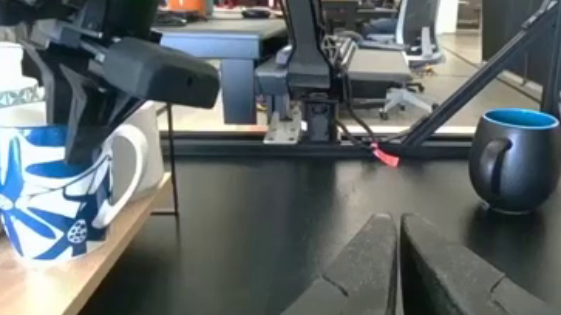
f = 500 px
(1) With fingertips that can travel 800 millimeters in a straight line, would the gripper manage to reach the handle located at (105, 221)?
(A) No
(B) Yes
Solution: B
(2) Right or left — which way should the gripper go to line up with the blue-and-white leaf-print mug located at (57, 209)?
(A) right
(B) left
Solution: B
(3) After the gripper moves 140 millimeters in its pointing direction, are the fingertips short of the point level with the blue-and-white leaf-print mug?
(A) Yes
(B) No
Solution: A
